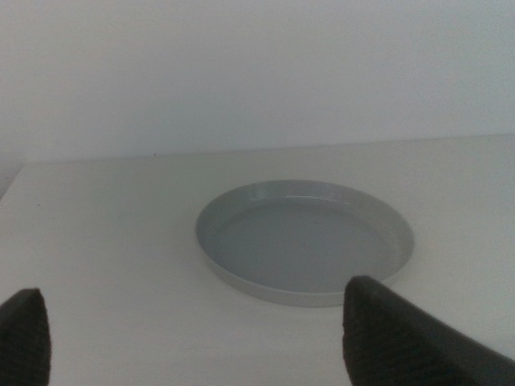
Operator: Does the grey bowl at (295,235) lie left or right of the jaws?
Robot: right
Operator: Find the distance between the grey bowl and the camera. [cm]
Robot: 45.3
